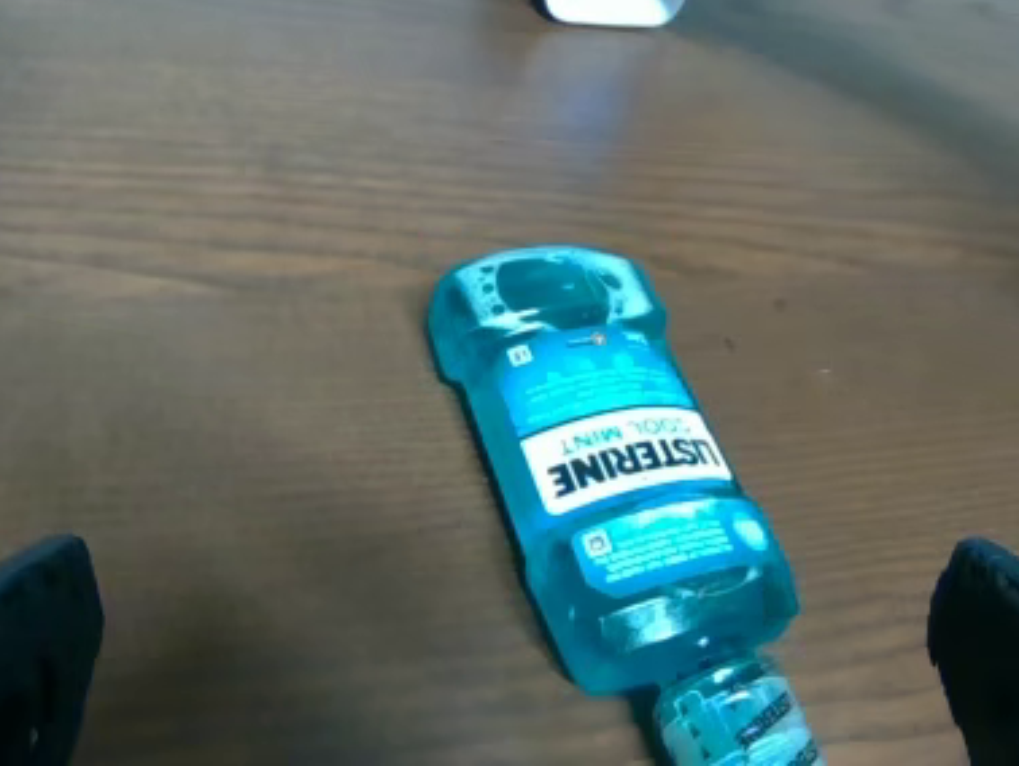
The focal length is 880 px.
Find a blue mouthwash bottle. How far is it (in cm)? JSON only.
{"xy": [656, 573], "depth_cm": 21.1}
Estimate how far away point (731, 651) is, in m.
0.214
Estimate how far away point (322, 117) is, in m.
0.380
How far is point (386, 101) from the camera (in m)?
0.399
